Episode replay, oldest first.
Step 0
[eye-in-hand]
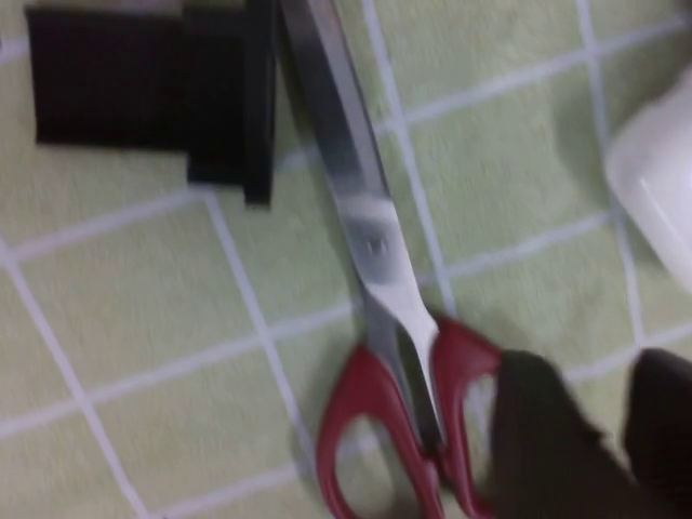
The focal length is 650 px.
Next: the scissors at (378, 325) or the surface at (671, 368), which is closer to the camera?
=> The surface at (671, 368)
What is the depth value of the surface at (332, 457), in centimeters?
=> 17.2 cm
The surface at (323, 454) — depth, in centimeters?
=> 17.2 cm
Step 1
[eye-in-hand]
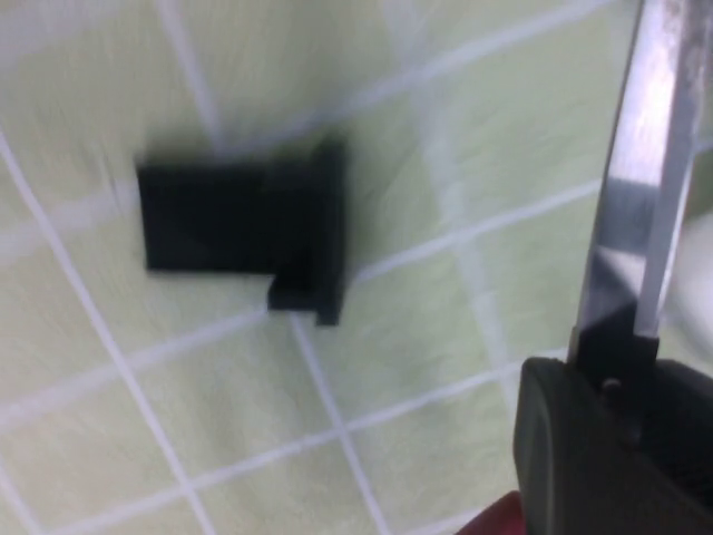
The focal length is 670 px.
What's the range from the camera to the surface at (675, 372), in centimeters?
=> 10.9 cm
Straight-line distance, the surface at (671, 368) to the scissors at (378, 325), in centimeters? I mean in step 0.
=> 7.2 cm
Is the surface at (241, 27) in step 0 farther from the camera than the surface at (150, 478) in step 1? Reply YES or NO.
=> NO
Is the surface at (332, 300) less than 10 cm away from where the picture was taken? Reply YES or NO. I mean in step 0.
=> NO
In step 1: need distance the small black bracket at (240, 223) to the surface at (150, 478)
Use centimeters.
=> 8.6 cm
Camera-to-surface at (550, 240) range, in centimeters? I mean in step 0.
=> 16.6 cm
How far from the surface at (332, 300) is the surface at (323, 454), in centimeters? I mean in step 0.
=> 4.1 cm
